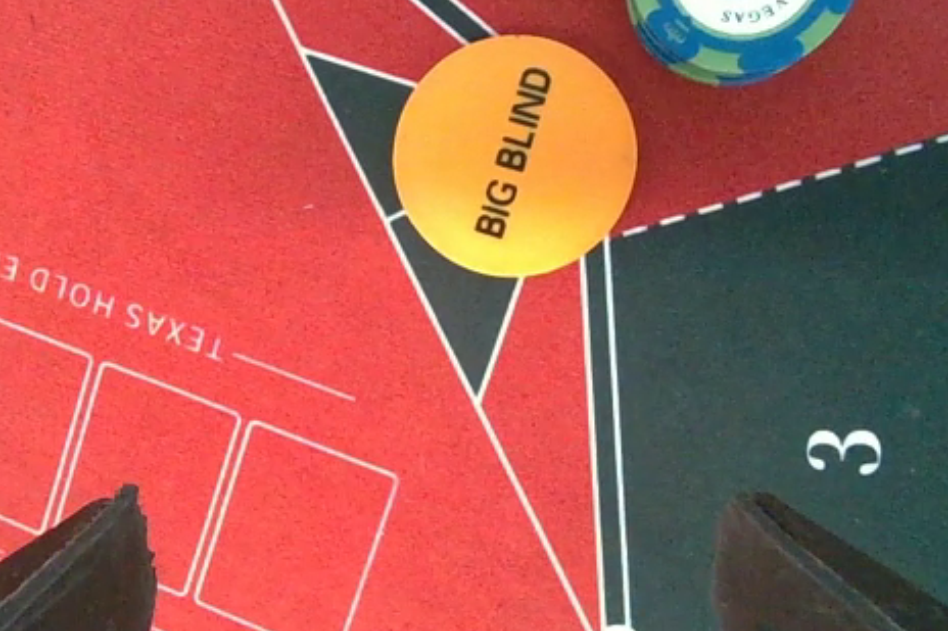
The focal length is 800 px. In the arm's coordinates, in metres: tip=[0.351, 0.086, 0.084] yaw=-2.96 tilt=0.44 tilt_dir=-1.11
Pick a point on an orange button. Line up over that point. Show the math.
Orange button: pixel (513, 156)
Going straight down, the gripper lands at: (473, 407)
Error right in the image ≈ 0.008 m
Error up in the image ≈ 0.051 m
Image right, in the arm's axes = (cos(yaw), sin(yaw)) = (cos(-2.96), sin(-2.96)) = (-0.984, -0.181)
Image up, in the arm's axes = (-sin(yaw), cos(yaw)) = (0.181, -0.984)
Move = error right × image right + error up × image up = 0.008 × (-0.984, -0.181) + 0.051 × (0.181, -0.984) = (0.001, -0.052) m
New position = tip + move = (0.351, 0.086) + (0.001, -0.052) = (0.352, 0.034) m
Distance to move = √(0.001² + (-0.052)²) = 0.052 m
Already lined up (within 0.02 m)? 0.052 ≥ 0.02, so no
